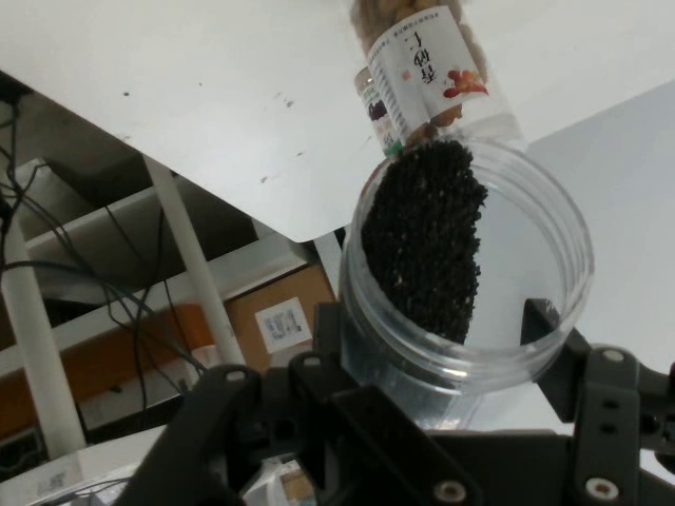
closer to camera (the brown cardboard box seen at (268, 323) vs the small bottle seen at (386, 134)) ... the small bottle
